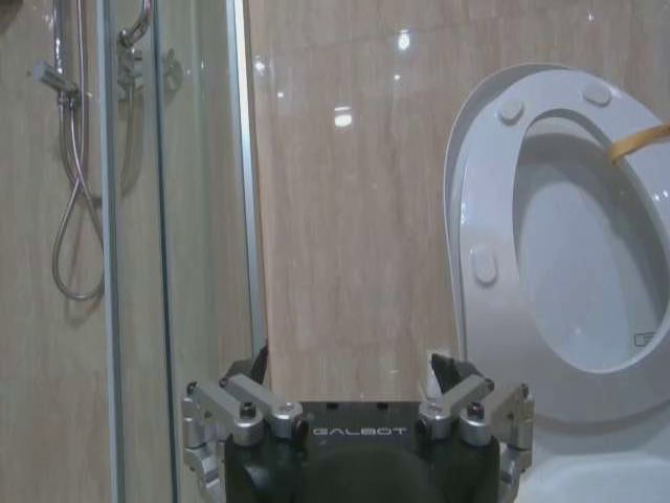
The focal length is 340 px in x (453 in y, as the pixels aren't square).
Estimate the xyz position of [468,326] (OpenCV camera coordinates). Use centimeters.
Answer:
(17.2, 7.0, 44.2)

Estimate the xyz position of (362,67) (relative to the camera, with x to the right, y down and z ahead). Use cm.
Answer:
(6.9, -37.1, 89.6)

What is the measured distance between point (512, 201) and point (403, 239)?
34.6 cm

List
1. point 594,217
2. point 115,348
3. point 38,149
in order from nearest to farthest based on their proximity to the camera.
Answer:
point 115,348, point 594,217, point 38,149

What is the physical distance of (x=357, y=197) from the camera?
0.853m

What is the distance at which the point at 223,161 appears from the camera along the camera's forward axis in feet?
2.546

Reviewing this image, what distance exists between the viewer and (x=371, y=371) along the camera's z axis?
79.2 centimetres

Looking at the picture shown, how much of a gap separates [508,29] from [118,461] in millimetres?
1044

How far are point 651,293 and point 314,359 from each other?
62.4 cm

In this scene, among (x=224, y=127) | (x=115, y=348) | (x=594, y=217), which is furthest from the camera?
(x=224, y=127)

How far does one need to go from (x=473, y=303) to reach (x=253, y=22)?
2.741ft

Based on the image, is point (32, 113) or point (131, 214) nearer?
point (131, 214)

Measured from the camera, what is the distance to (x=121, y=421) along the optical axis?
0.417m

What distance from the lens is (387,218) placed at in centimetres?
84.0

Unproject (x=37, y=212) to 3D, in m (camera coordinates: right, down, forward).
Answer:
(-0.827, -0.089, 0.939)

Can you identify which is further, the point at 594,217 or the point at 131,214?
the point at 594,217

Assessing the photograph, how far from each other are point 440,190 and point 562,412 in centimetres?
49.1

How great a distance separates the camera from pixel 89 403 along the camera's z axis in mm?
870

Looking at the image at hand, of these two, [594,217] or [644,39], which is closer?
[594,217]

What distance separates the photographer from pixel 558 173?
58.1 cm

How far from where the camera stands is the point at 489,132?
546 mm

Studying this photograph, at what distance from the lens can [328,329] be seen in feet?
2.674

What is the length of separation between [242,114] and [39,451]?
2.703 ft
